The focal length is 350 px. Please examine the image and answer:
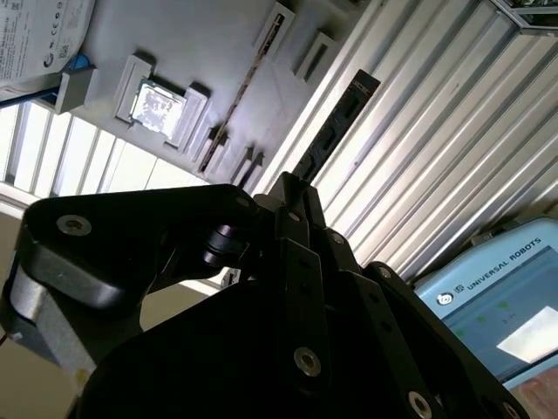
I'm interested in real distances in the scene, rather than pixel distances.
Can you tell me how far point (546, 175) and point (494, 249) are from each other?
8.6cm

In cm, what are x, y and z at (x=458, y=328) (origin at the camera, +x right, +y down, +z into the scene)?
(20.1, 13.4, 38.2)

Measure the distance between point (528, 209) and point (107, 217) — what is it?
397mm

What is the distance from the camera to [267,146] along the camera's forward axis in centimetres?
30.5

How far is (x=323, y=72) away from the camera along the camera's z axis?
27.6cm

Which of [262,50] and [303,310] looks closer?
[303,310]

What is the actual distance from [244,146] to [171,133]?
6.2 centimetres

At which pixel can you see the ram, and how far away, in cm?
(336, 122), 14.2 cm

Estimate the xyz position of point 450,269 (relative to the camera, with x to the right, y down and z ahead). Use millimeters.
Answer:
(172, 60, 342)

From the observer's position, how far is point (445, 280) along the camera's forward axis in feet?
1.132

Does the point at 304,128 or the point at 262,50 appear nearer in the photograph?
the point at 262,50

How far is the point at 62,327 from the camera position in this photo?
66mm

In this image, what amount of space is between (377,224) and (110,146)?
266 mm

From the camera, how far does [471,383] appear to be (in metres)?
0.079

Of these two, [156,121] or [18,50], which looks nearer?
[18,50]

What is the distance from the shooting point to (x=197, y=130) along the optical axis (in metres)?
0.292

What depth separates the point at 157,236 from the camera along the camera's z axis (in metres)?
0.082

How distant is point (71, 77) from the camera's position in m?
0.240
